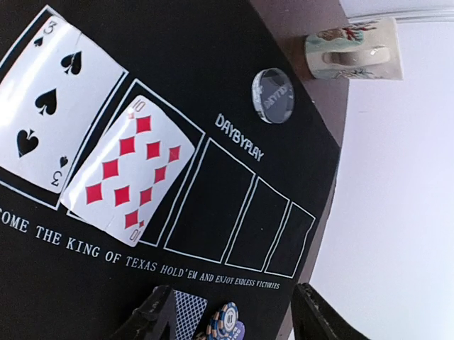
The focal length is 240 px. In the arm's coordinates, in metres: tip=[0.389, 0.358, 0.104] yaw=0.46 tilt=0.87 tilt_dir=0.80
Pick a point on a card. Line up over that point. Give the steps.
Card: pixel (122, 182)
Going straight down, the gripper lands at: (137, 238)
Offset right in the picture ≈ -0.007 m
Offset up in the picture ≈ 0.040 m
Picture right, in the arm's axes = (cos(yaw), sin(yaw)) = (cos(0.46), sin(0.46)) = (0.896, 0.444)
Picture up, in the arm's axes = (-sin(yaw), cos(yaw)) = (-0.444, 0.896)
Move = offset right × picture right + offset up × picture up = -0.007 × (0.896, 0.444) + 0.040 × (-0.444, 0.896) = (-0.024, 0.033) m
Goal = tip + move = (0.389, 0.358) + (-0.024, 0.033) = (0.365, 0.391) m
Distance to move = √((-0.024)² + 0.033²) = 0.041 m
Already lined up (within 0.02 m)? 0.041 ≥ 0.02, so no
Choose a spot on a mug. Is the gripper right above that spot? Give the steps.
Mug: pixel (362, 53)
Going straight down, the gripper lands at: (137, 238)
Offset right in the picture ≈ 0.214 m
Offset up in the picture ≈ 0.160 m
Picture right, in the arm's axes = (cos(yaw), sin(yaw)) = (cos(0.46), sin(0.46)) = (0.896, 0.444)
Picture up, in the arm's axes = (-sin(yaw), cos(yaw)) = (-0.444, 0.896)
Move = offset right × picture right + offset up × picture up = 0.214 × (0.896, 0.444) + 0.160 × (-0.444, 0.896) = (0.121, 0.238) m
Goal = tip + move = (0.389, 0.358) + (0.121, 0.238) = (0.510, 0.596) m
Distance to move = √(0.121² + 0.238²) = 0.267 m
Lined up (within 0.02 m)? 0.267 ≥ 0.02, so no
